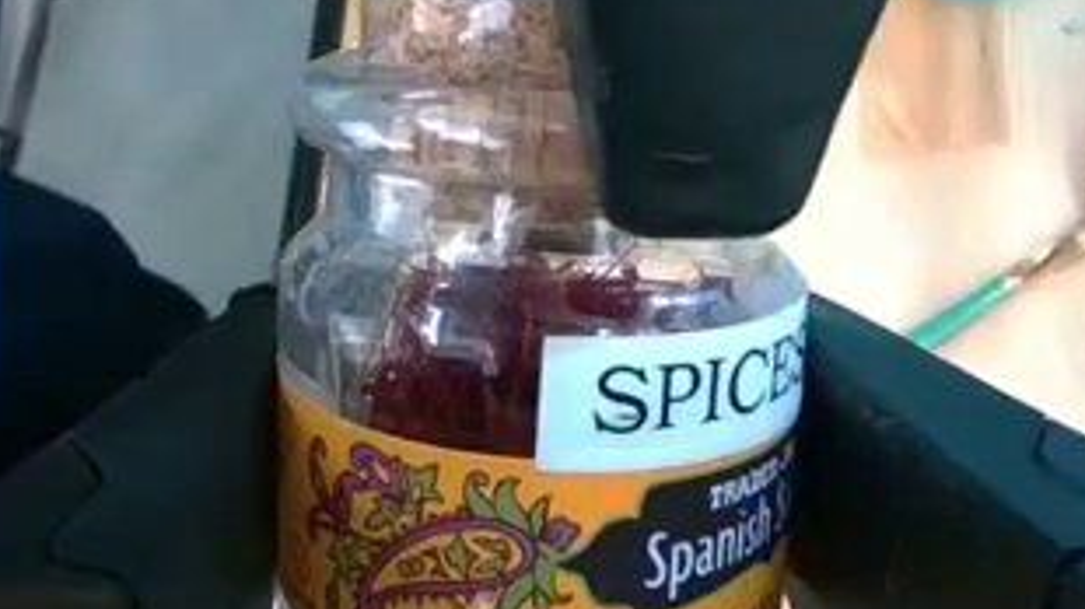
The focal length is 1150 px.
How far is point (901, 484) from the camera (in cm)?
7.4
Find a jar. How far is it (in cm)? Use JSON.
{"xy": [544, 365], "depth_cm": 7.3}
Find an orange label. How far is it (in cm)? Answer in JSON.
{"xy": [519, 586], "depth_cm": 7.5}
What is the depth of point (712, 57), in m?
0.066
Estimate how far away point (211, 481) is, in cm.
7.3
